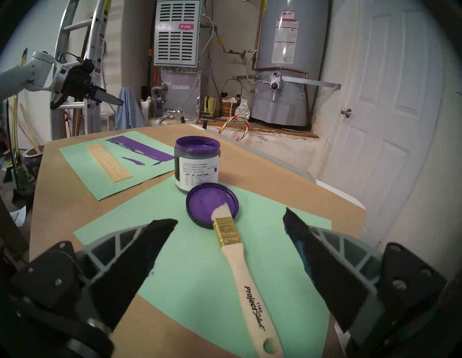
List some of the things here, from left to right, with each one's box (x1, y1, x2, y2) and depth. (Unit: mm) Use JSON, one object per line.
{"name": "metal ladder", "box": [50, 0, 112, 140], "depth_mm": 894}
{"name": "green paper sheet", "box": [60, 131, 174, 200], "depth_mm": 329}
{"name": "green paper sheet", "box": [74, 177, 331, 358], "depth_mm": 157}
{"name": "wooden strip", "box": [87, 143, 132, 182], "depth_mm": 307}
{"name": "purple painted strip", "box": [107, 136, 174, 162], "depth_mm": 418}
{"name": "blue towel", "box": [115, 87, 144, 130], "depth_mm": 1182}
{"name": "purple paint jar", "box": [174, 136, 221, 193], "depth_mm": 248}
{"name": "purple jar lid", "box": [175, 136, 220, 153], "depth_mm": 307}
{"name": "purple jar lid", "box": [186, 183, 239, 228], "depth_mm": 243}
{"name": "wooden paintbrush", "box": [204, 195, 283, 358], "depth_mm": 115}
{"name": "wicker basket", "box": [220, 98, 240, 117], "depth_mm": 1739}
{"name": "gray water heater", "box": [251, 0, 329, 126], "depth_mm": 1302}

